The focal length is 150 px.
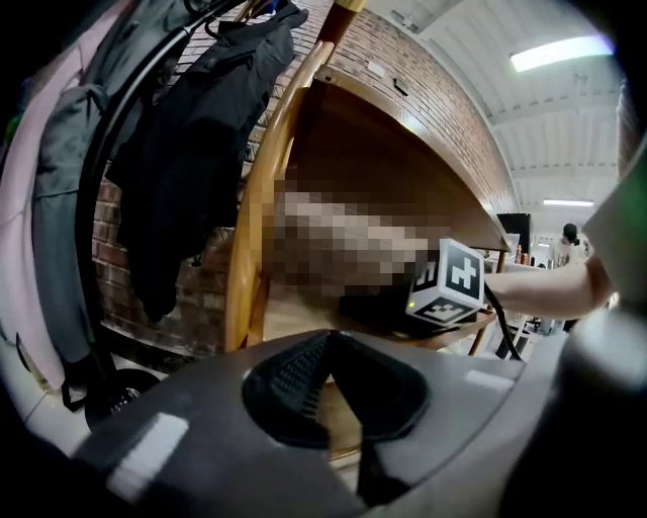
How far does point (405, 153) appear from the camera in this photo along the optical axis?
0.129 m

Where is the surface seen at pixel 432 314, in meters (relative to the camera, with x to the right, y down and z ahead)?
(0.122, 0.066, 0.149)

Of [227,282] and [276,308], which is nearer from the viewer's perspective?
[227,282]

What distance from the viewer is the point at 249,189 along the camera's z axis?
0.090 meters

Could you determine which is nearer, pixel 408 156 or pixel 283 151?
pixel 283 151

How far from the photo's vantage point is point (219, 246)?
0.362 meters

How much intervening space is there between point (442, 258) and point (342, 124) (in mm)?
160

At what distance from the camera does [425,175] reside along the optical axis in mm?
152

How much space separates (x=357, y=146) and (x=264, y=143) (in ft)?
0.322

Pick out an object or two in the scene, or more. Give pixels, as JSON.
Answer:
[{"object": "brick wall", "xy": [425, 72]}]

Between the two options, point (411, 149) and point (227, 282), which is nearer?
point (227, 282)

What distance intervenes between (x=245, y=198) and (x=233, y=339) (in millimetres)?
103

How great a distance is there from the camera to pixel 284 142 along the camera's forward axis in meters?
0.094

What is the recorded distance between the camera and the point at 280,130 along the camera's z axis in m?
0.090

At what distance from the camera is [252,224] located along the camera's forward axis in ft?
0.306

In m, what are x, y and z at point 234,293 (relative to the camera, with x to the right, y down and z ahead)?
(-0.064, 0.026, 0.095)

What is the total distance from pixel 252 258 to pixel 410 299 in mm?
172

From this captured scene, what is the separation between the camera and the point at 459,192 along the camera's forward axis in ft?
0.518
